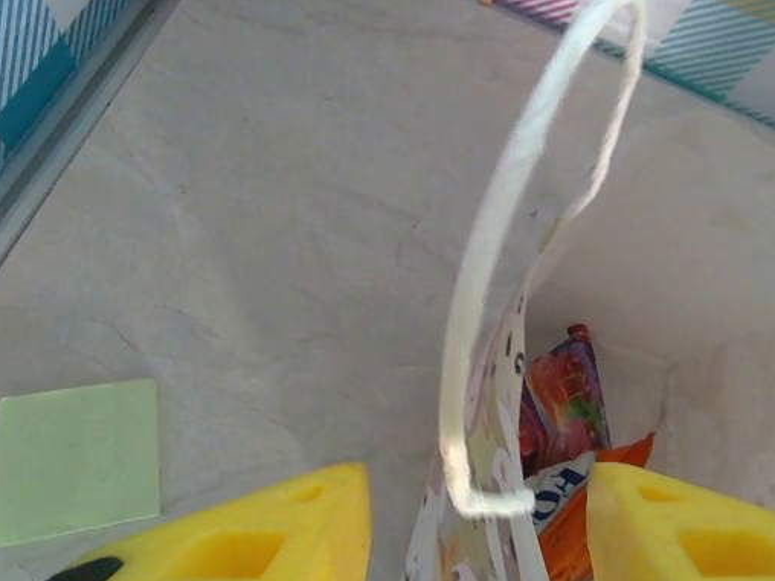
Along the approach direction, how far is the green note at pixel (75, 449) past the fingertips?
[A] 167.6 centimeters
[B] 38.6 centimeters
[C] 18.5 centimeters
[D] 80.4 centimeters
[C]
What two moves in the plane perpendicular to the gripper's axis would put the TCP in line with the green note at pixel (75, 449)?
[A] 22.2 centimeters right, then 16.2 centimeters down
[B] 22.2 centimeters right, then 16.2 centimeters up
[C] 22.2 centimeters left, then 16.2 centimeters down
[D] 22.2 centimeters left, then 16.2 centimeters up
[C]
